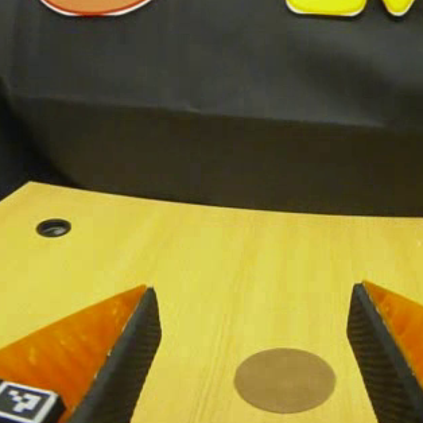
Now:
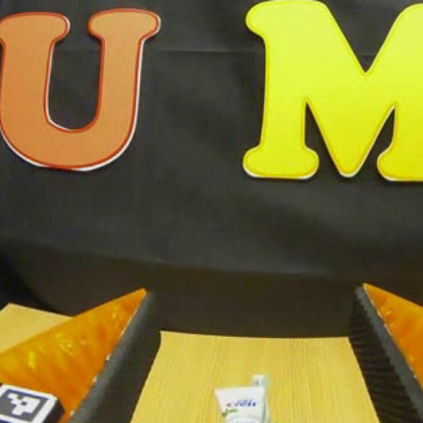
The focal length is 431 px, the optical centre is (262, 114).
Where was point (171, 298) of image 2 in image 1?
[205, 153]
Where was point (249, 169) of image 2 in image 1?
[293, 4]
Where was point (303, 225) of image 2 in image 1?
[350, 68]
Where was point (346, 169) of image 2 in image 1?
[396, 7]
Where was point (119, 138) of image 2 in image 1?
out of view
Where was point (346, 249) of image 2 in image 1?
[397, 97]
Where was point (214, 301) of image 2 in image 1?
[251, 162]
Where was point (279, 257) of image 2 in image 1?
[323, 108]
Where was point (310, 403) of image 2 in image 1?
[354, 274]
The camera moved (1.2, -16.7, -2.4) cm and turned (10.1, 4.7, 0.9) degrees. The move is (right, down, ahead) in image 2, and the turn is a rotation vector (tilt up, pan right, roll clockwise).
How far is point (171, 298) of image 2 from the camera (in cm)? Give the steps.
Match in image 1: (205, 153)
Lens distortion: too large to triangulate
Estimated depth ≈ 70.5 cm
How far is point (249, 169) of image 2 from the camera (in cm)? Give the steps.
Match in image 1: (293, 4)
Lens distortion: too large to triangulate
Estimated depth ≈ 67.7 cm
